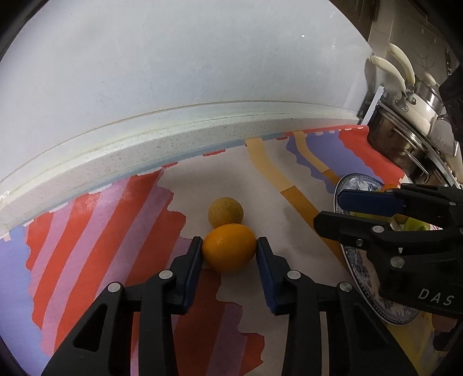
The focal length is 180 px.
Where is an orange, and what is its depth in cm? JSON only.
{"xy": [229, 247], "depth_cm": 10.3}
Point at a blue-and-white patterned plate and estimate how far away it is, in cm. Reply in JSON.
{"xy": [359, 259], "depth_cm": 12.6}
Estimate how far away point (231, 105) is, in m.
0.174
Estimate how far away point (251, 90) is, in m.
0.171
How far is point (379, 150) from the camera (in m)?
0.329
